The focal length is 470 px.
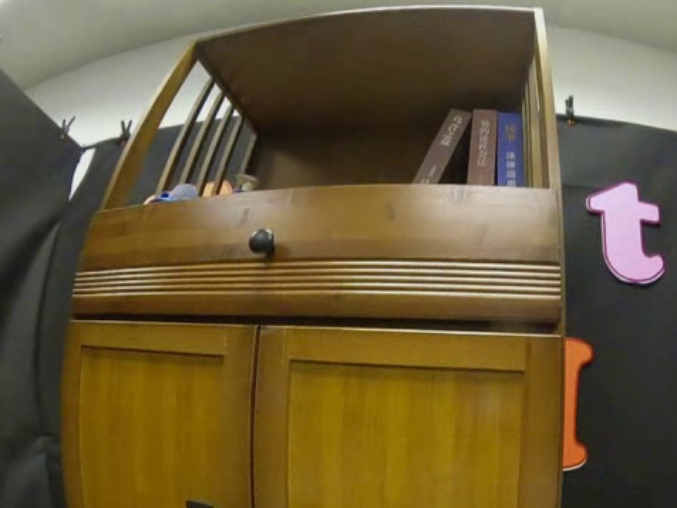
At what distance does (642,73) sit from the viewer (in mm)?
1931

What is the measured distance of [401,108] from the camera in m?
0.90

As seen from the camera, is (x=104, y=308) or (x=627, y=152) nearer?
(x=104, y=308)

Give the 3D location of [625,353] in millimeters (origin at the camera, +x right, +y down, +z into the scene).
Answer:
(604, 225, 799)

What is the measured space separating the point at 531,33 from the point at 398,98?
0.31 m

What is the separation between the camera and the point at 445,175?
71.0cm

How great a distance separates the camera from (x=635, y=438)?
0.71 meters

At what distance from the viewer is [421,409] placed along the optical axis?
1.161ft

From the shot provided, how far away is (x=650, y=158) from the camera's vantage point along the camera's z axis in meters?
1.02

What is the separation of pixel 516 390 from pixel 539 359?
3.6cm

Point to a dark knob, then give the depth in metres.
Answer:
(262, 242), 0.432 metres

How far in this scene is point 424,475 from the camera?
0.33 metres

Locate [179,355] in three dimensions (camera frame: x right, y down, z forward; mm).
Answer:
(-167, 106, 438)

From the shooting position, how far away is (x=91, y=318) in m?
0.49

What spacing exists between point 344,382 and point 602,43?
2.73m

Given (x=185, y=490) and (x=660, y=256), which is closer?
(x=185, y=490)

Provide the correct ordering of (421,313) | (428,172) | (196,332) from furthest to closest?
(428,172)
(196,332)
(421,313)

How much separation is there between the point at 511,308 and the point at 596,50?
252.7 centimetres
